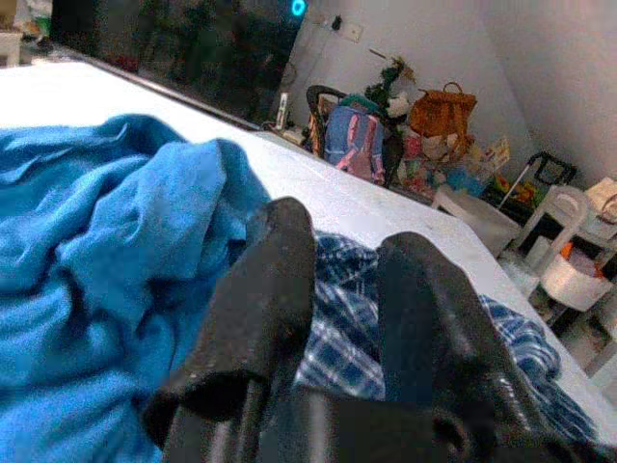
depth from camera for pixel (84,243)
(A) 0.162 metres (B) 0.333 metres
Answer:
(A)
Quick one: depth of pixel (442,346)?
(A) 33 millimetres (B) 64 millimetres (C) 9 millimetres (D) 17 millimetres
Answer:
(B)
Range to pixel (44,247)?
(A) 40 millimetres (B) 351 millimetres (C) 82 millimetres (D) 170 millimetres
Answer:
(D)
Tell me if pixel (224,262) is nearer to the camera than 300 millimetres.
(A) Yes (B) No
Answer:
(A)
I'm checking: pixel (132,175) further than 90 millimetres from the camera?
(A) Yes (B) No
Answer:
(A)
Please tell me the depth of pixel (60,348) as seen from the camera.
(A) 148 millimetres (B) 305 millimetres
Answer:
(A)
